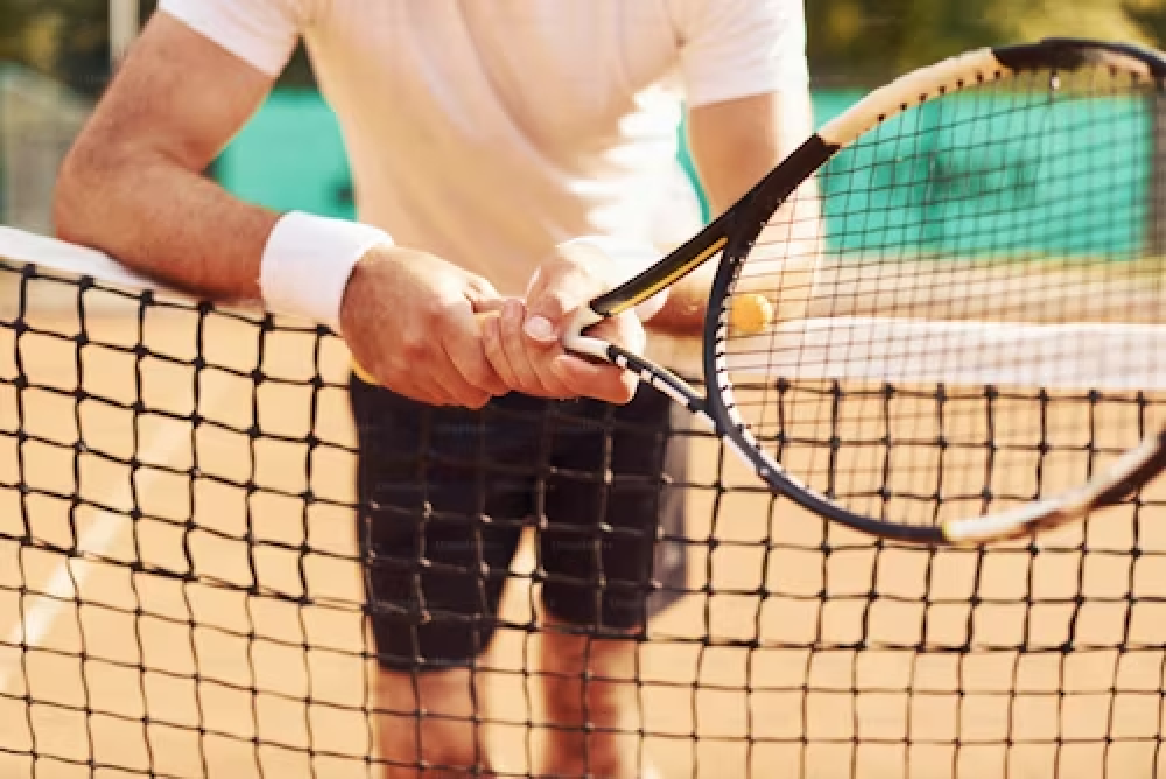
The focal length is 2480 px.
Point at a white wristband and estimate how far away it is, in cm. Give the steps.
Location: (313, 264)
Edge pixels: (269, 309), (357, 222)
Size in pixels = √((357 − 269)² + (309 − 222)²) = 124 px
Real size ≈ 8.0 cm
Distance = focal length × real size / size in pixels = 2480 × 8.0 / 124 = 160.0 cm
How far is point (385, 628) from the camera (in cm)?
184.5
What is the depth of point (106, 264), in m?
1.684
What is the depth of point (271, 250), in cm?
161.9
